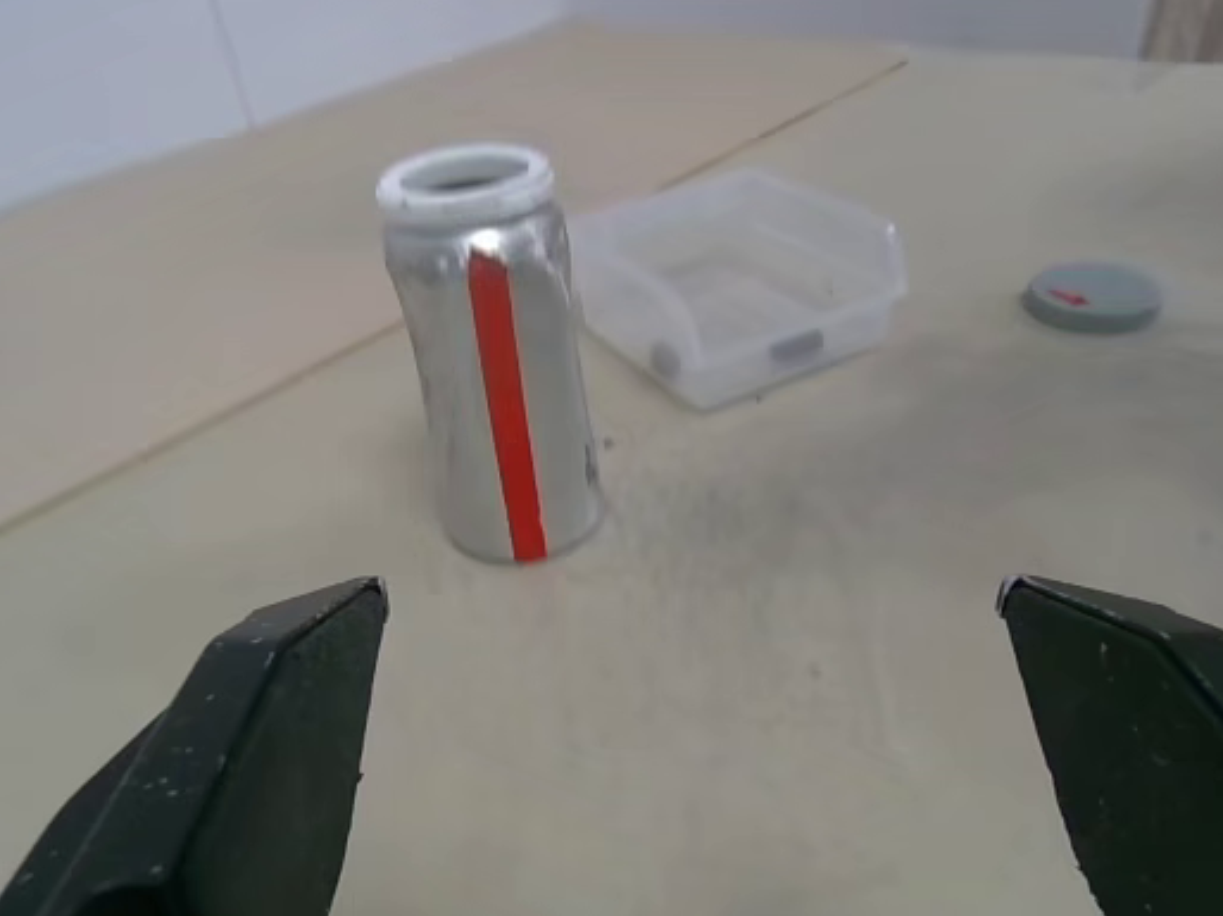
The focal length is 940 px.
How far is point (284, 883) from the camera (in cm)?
7.2
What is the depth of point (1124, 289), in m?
0.367
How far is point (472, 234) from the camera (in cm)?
22.7
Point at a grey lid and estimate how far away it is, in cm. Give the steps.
Location: (1071, 296)
Endpoints: (1024, 297), (1162, 297)
Size in pixels = 1162 − 1024 = 138 px
Actual size ≈ 5.2 cm
Depth = focal length × actual size / size in pixels = 940 × 5.2 / 138 = 35.4 cm
